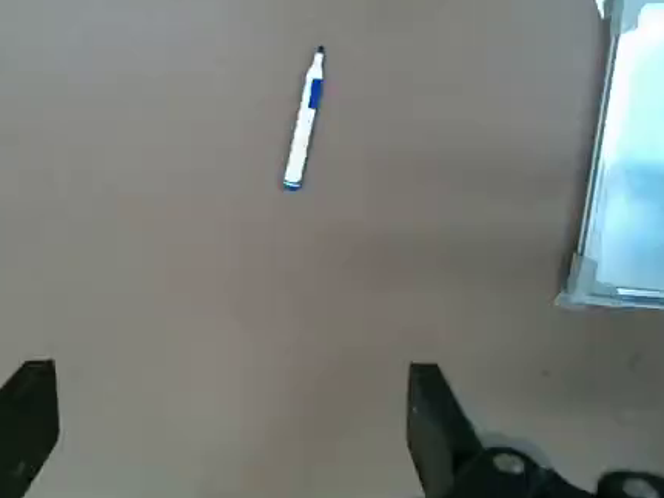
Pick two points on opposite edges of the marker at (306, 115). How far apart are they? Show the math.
Physical size ≈ 13.7 cm
Opposite edges: (290, 190), (321, 47)
Size in the image = √((321 - 290)² + (190 - 47)²) = 146 px
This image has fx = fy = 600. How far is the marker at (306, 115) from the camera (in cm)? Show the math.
Depth = focal length × physical size / size in the image = 600 × 13.7 / 146 = 56.3 cm
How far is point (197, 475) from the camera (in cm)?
63.3
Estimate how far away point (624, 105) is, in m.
0.537
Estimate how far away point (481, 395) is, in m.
0.599
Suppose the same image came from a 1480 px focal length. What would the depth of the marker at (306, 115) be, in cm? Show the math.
Depth = focal length × physical size / size in the image = 1480 × 13.7 / 146 = 138.9 cm
